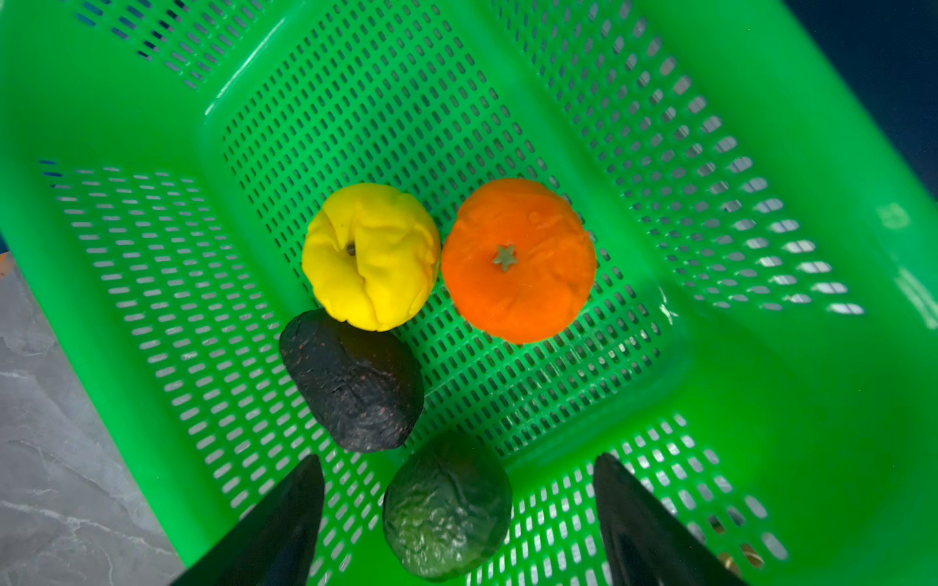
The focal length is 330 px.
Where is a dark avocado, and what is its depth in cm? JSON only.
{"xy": [353, 380], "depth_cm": 15.9}
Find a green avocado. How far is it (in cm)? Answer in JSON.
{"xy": [446, 512], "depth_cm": 15.2}
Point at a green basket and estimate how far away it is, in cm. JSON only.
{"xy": [761, 406], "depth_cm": 13.4}
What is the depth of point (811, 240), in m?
0.095
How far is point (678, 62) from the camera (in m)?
0.099
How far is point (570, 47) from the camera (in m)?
0.139
